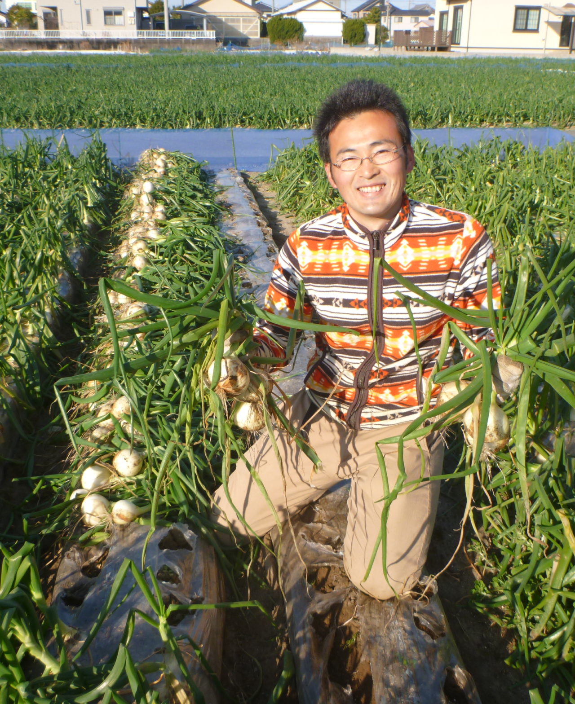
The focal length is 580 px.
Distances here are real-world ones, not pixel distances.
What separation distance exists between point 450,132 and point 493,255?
5.72 meters

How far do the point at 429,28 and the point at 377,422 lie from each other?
3749 centimetres

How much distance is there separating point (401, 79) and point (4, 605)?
13.3 m

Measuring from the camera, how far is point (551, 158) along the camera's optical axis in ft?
13.3

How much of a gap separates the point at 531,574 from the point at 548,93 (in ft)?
38.0

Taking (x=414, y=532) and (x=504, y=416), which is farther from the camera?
(x=414, y=532)

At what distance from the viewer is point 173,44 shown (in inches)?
1175

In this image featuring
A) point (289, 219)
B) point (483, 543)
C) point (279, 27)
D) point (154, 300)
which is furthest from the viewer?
point (279, 27)

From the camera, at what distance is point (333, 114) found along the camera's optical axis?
4.63 feet

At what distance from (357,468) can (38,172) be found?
149 inches

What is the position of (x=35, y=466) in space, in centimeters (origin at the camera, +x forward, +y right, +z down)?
(213, -92, 42)

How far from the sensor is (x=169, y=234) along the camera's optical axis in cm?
326

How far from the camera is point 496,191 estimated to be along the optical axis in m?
3.31

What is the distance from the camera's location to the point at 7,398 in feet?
6.95

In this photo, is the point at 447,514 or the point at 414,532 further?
the point at 447,514

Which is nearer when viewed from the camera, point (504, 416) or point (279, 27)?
point (504, 416)

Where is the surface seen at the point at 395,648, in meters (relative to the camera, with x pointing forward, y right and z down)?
(1.29, 0.24, 0.66)

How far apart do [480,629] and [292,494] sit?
1.95 feet

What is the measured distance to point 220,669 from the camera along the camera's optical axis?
139 cm

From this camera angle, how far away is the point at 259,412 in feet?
4.22

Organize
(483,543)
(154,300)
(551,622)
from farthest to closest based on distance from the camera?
1. (483,543)
2. (551,622)
3. (154,300)

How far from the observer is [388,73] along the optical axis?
1333cm

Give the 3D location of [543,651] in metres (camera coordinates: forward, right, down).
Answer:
(1.32, 0.58, 0.68)
